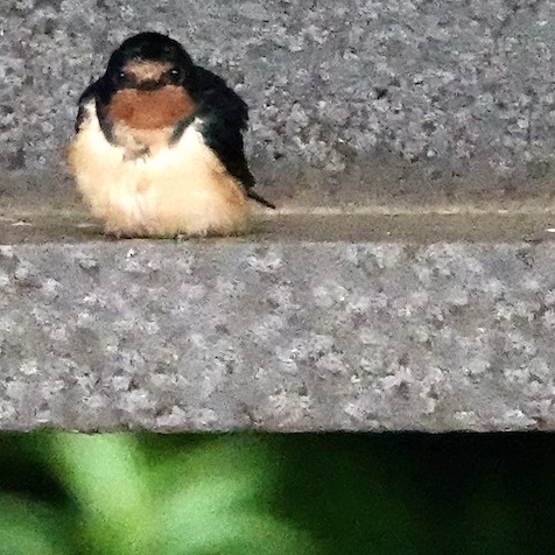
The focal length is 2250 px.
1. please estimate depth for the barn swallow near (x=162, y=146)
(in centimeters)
74.7
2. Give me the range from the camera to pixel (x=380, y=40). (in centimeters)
83.4
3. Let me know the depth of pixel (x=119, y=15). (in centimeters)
83.9
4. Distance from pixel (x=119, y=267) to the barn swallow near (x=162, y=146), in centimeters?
9.4
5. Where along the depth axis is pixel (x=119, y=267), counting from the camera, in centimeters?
66.4
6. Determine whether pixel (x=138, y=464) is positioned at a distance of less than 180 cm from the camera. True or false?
True
